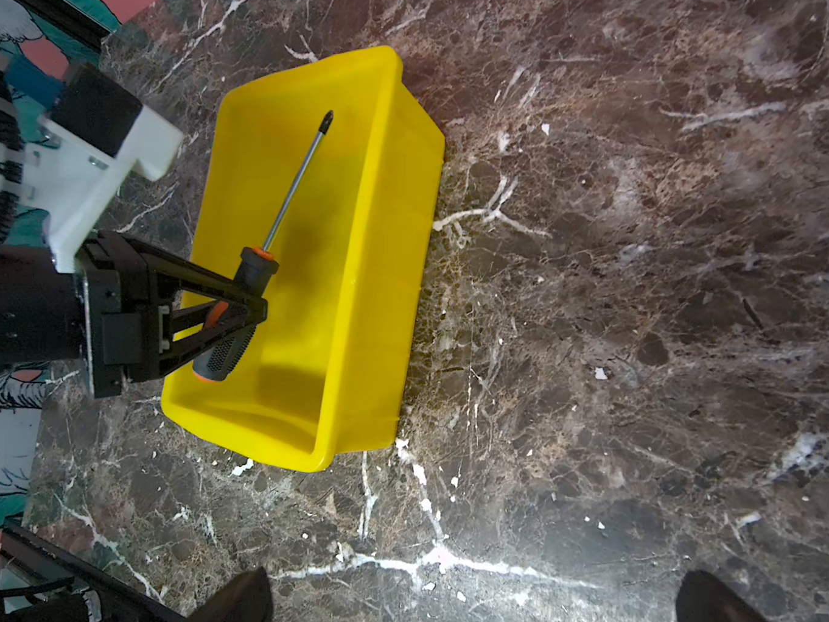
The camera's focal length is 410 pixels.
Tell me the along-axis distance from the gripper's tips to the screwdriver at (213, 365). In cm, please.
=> 20.2
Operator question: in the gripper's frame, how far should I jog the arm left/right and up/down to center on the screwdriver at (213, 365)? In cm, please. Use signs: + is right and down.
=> (-18.3, 5.2)
